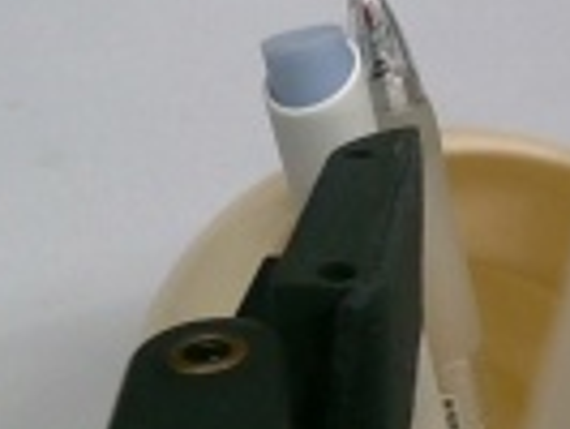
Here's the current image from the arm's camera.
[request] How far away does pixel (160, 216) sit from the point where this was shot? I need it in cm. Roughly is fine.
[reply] 25 centimeters
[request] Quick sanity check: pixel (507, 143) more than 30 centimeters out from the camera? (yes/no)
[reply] no
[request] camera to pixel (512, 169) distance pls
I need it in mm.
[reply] 143 millimeters
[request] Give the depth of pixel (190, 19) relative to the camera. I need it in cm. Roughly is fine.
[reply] 29 centimeters
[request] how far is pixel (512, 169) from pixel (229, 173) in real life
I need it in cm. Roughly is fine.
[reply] 13 centimeters
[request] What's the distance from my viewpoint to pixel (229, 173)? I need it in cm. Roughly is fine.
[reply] 26 centimeters
